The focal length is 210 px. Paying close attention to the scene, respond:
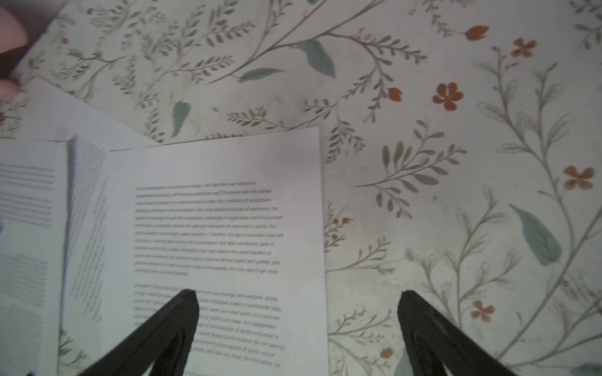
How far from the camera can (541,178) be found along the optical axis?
121 mm

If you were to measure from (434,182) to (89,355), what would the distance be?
34.2 cm

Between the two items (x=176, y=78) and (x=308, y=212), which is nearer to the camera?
(x=308, y=212)

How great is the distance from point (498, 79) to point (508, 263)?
0.342ft

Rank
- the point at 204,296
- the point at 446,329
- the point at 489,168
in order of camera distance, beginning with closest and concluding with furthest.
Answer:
the point at 446,329, the point at 489,168, the point at 204,296

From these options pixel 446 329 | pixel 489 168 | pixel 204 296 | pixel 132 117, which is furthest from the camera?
pixel 132 117

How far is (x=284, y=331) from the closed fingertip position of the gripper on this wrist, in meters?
0.082

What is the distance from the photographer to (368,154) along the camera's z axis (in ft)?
0.477

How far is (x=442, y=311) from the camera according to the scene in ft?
0.430

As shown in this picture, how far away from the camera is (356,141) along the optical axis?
14.8 centimetres

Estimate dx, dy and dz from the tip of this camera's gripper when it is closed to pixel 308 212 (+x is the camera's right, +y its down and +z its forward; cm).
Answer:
(0.8, -3.0, 6.0)

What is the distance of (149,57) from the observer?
0.201 m

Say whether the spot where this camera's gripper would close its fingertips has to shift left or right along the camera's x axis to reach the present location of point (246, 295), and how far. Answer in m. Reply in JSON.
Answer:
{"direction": "left", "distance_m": 0.041}

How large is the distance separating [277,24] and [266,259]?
17.4 centimetres

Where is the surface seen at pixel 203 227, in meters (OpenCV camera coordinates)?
(-0.082, 0.035, 0.177)

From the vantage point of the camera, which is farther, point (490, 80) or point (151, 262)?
point (151, 262)

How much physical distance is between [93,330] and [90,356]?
24 millimetres

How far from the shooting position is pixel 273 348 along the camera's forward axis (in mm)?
158

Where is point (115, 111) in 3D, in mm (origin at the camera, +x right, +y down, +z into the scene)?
(-185, -67, 210)

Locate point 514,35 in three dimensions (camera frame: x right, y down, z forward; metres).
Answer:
(0.130, -0.084, 0.127)

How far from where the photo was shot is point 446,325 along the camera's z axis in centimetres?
7.1

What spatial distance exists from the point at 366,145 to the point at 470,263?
0.093 metres

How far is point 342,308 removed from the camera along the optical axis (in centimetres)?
14.6

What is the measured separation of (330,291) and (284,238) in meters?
0.048

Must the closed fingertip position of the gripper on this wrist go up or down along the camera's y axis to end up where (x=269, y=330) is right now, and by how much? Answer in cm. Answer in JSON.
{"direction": "down", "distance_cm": 5.4}

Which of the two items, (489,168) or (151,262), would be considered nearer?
(489,168)

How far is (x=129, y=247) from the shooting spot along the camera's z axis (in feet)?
0.649
